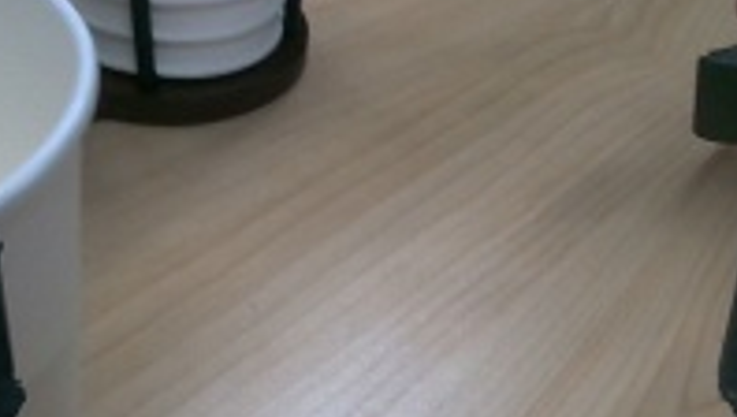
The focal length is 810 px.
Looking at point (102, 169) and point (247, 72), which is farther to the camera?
point (247, 72)

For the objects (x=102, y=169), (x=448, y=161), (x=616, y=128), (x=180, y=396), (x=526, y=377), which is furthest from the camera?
(x=616, y=128)

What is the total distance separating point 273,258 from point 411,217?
5.0cm

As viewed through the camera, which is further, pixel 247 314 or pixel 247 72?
pixel 247 72

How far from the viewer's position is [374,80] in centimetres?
32.7

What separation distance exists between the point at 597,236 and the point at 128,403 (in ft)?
0.53

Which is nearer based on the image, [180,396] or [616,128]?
[180,396]

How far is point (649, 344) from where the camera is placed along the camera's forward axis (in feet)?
0.79

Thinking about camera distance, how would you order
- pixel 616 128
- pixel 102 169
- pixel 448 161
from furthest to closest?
pixel 616 128, pixel 448 161, pixel 102 169

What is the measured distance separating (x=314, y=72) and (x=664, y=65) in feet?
0.52

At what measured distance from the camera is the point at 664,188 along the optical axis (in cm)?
30.1

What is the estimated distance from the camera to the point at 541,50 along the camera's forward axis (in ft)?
1.19

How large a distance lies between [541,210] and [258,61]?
11.5cm

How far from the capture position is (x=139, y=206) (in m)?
0.25

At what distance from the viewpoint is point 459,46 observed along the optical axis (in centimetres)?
35.7

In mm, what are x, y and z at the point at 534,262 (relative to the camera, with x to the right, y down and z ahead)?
(52, 17, 261)

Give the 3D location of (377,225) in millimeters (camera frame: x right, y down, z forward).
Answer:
(3, 6, 263)

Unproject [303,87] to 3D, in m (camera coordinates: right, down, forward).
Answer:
(-0.026, -0.047, 0.316)

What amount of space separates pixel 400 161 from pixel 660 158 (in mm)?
102

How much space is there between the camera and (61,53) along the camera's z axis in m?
0.13

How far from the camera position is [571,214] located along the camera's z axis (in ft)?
0.92

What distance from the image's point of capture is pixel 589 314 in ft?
0.81

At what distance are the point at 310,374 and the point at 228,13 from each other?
0.432 ft
